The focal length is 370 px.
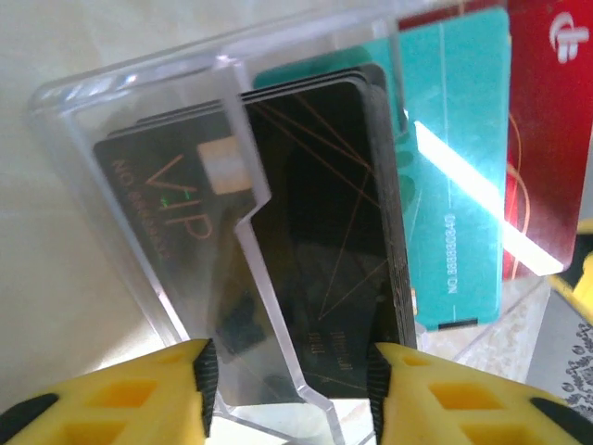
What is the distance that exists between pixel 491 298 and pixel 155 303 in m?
0.10

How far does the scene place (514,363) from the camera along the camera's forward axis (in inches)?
17.66

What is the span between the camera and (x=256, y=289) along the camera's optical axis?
8.9cm

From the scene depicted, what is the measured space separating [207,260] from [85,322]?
3.4 centimetres

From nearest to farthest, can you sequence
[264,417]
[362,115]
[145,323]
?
[362,115], [145,323], [264,417]

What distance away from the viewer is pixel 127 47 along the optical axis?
83mm

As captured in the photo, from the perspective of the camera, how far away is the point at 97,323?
91 mm

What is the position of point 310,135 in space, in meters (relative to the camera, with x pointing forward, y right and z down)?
(0.070, 0.004, -0.017)

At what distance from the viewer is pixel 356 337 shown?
0.09m

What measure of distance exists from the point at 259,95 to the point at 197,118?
13 millimetres

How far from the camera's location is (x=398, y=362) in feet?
0.25

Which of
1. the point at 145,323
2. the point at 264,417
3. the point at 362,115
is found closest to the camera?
the point at 362,115

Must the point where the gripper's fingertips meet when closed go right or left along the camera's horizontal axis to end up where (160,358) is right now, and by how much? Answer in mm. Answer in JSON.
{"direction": "left", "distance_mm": 29}

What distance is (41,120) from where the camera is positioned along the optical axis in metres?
0.07

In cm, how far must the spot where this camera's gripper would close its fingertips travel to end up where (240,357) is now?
1.6

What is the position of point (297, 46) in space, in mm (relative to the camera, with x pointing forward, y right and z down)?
(117, 2, -58)

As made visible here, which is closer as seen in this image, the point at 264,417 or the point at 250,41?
the point at 250,41

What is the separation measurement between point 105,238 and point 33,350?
29 millimetres

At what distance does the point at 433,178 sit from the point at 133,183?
72 mm

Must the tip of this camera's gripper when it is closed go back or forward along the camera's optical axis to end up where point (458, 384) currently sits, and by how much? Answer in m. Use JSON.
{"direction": "back", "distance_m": 0.024}

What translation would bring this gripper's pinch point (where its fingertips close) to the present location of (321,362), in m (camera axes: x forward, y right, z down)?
(0.002, 0.008, 0.002)

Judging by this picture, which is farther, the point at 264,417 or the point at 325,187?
the point at 264,417

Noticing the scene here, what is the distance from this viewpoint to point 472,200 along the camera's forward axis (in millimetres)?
96

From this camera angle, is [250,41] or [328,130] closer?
[328,130]

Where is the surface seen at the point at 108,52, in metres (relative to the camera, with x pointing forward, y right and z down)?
(0.081, -0.041, -0.039)

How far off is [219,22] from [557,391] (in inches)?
27.13

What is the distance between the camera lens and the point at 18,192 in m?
0.07
